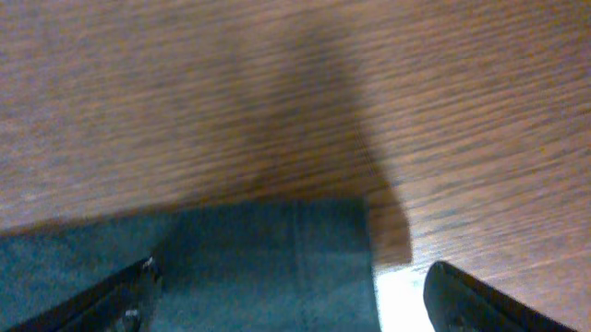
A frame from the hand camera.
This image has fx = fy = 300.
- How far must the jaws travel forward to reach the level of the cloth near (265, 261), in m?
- I'd say 0.006 m.
